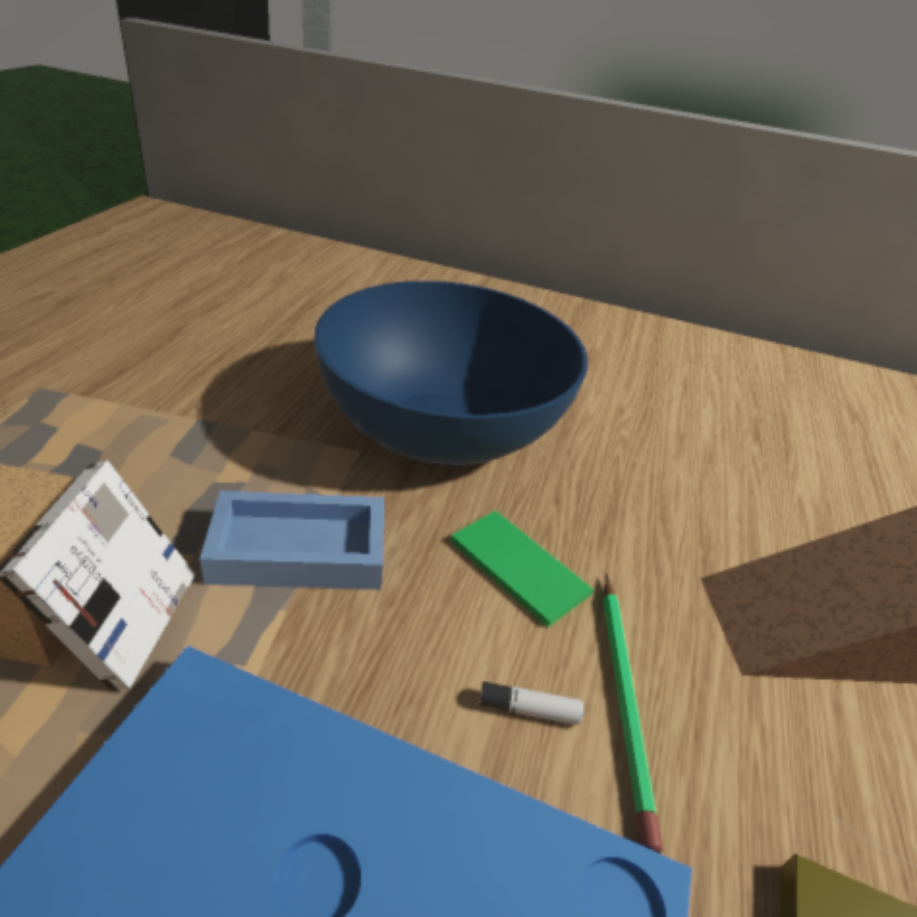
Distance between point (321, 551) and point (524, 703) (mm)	127
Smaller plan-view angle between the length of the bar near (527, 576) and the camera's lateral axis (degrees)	47
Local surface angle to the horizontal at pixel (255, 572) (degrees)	90
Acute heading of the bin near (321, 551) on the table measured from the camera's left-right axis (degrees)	5
